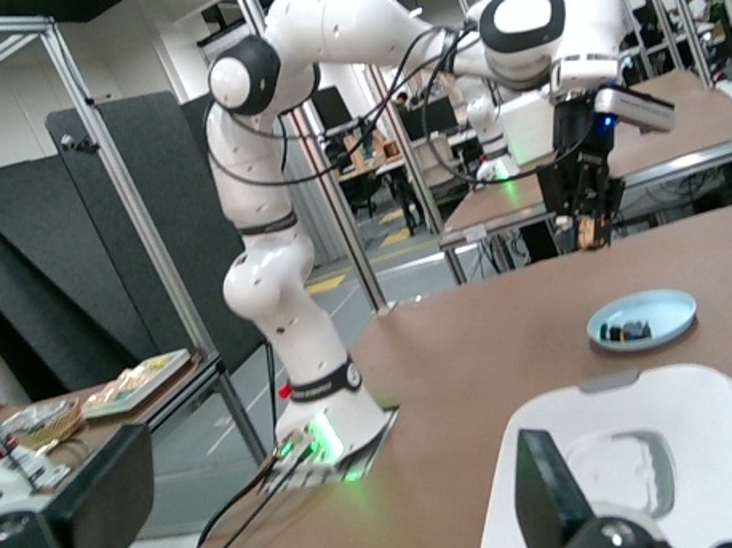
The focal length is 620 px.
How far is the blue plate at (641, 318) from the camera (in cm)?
101.9
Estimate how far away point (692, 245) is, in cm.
131.6
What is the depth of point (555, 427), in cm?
65.8
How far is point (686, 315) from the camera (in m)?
1.020
